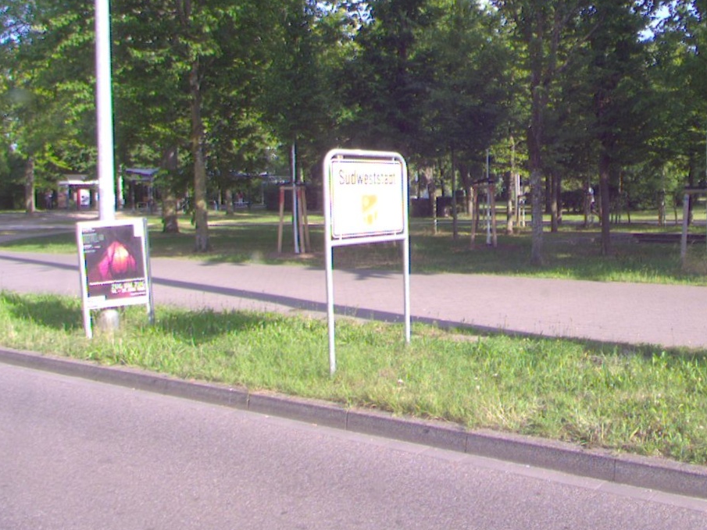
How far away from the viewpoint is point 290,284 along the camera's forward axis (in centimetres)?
1174

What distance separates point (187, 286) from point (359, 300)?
3427 millimetres

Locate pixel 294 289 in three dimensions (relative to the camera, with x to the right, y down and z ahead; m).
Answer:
(-0.80, 0.32, 11.31)

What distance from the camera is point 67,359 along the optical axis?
26.0ft

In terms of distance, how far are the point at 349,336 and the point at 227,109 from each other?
12766mm

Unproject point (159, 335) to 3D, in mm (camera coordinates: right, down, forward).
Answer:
(-1904, 670, 8318)

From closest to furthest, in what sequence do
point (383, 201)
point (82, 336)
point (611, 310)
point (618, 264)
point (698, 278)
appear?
1. point (383, 201)
2. point (611, 310)
3. point (82, 336)
4. point (698, 278)
5. point (618, 264)

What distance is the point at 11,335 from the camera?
9.13 m

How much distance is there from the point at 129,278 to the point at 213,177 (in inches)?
538

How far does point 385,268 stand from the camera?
13.4 metres

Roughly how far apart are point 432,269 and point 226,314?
4.55 metres

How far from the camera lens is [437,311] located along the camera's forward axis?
351 inches

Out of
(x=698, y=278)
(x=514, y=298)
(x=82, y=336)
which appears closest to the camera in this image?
(x=82, y=336)

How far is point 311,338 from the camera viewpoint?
758 cm

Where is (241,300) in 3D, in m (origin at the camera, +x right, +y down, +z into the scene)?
(-1.40, 0.44, 10.42)

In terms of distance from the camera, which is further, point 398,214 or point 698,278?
point 698,278

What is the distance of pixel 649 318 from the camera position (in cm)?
765

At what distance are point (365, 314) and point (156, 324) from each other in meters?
2.21

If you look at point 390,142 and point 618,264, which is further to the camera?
point 390,142

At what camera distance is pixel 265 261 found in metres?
15.2

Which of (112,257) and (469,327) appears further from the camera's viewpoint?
(112,257)

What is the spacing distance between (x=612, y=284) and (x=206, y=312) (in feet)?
16.8

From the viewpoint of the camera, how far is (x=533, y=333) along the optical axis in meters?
7.23
